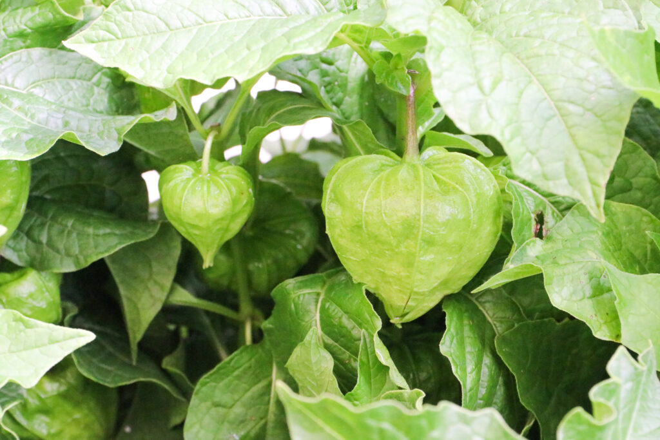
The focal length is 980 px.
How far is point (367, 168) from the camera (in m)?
0.28
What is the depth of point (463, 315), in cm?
30.2
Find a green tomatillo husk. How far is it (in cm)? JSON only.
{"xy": [412, 224], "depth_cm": 27.1}
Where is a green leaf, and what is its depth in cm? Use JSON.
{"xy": [298, 114], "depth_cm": 31.7}
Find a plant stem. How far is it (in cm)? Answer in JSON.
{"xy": [242, 292], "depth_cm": 36.0}
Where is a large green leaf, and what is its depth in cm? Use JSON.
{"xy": [145, 279], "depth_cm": 34.4}
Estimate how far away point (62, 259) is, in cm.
32.9
